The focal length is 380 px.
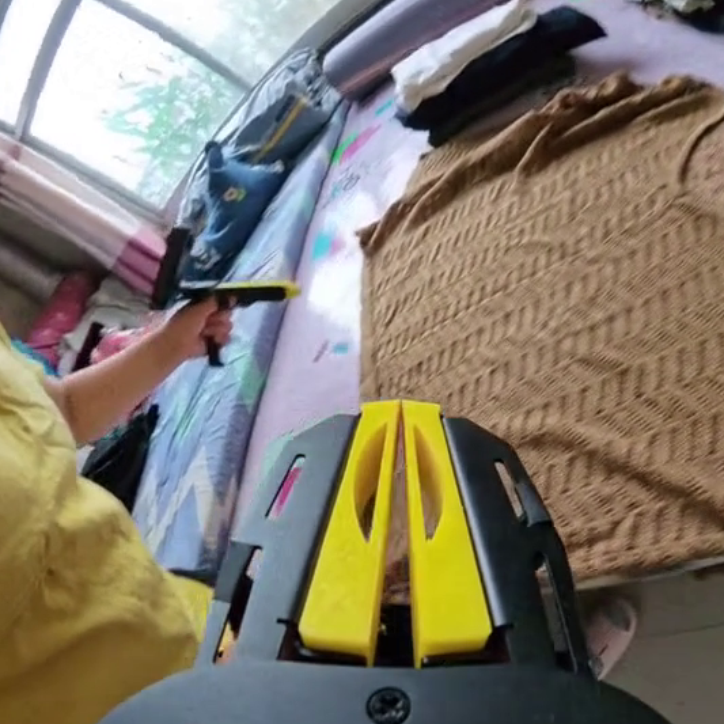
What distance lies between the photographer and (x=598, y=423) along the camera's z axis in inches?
11.46

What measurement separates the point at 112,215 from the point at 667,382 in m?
3.000

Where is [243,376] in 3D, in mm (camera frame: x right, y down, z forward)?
(-245, 27, 773)

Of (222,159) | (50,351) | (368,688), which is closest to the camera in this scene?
(368,688)

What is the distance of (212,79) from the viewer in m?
1.898

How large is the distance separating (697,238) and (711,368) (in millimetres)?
148

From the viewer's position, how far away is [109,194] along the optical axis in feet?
7.714

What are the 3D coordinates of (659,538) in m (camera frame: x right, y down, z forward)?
(0.223, 0.126, 0.211)

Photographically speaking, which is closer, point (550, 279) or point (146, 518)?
point (550, 279)

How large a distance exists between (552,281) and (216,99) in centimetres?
250.0

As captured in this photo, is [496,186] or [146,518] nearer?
[496,186]

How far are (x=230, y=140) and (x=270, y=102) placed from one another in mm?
291

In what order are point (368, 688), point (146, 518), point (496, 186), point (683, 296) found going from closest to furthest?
point (368, 688)
point (683, 296)
point (496, 186)
point (146, 518)

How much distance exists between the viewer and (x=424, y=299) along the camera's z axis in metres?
0.542

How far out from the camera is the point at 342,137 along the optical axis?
4.300ft

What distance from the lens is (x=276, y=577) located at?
0.212 ft

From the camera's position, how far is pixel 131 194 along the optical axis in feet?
8.096

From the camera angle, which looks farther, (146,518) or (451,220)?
(146,518)

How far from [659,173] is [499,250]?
23.1 cm

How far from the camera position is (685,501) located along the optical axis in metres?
0.208

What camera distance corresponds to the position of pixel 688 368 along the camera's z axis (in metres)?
0.248

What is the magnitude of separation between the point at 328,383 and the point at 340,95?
139.6 centimetres

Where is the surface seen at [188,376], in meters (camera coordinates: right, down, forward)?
(-0.519, 0.035, 1.081)
